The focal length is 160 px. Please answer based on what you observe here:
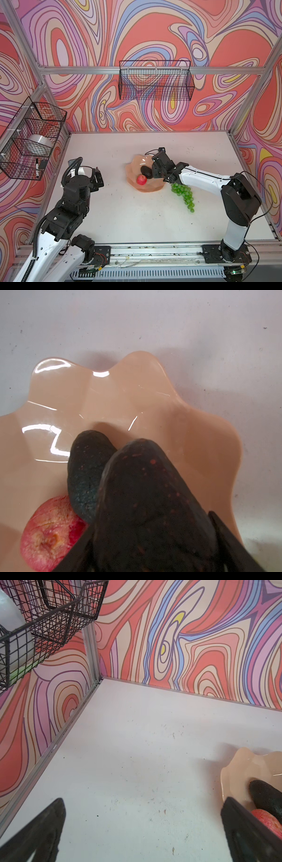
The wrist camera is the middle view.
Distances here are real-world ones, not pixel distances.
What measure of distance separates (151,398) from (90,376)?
0.214 ft

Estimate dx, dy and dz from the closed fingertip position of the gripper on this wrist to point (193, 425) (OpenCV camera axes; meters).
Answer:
(0.038, -0.054, 0.041)

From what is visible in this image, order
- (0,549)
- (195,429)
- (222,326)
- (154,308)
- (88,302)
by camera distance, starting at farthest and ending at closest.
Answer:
(88,302) > (154,308) > (222,326) > (0,549) > (195,429)

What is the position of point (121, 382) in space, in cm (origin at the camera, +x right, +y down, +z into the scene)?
(-1.9, -4.6, 16.2)

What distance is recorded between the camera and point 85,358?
238 millimetres

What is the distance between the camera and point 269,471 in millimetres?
159

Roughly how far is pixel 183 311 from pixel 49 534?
0.29m

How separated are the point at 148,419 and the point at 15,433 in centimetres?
13.9

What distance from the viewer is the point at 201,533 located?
62mm

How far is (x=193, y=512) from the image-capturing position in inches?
2.58

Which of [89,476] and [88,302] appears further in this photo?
[88,302]

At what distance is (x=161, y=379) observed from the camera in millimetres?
143

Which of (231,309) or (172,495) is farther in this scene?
(231,309)

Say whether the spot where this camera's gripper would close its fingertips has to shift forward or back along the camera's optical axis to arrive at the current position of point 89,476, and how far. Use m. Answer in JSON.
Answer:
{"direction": "forward", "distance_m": 0.047}

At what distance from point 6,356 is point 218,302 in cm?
32.9

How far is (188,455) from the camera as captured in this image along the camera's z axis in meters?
0.15

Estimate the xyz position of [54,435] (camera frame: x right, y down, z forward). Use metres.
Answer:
(-0.097, 0.004, 0.193)

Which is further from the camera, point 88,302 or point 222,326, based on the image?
point 88,302

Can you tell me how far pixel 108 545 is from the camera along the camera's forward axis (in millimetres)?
62

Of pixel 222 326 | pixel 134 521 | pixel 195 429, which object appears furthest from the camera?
pixel 222 326

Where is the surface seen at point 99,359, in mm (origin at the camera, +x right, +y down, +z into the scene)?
(-59, -97, 234)

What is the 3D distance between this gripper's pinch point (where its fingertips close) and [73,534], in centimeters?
8.7

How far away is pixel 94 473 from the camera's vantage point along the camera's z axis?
0.14m

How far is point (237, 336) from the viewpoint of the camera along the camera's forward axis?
19.9 cm

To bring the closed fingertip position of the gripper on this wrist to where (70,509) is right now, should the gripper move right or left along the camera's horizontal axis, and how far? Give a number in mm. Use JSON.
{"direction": "left", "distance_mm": 71}

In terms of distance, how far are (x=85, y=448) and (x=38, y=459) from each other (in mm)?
80

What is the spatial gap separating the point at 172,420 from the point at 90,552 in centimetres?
11.3
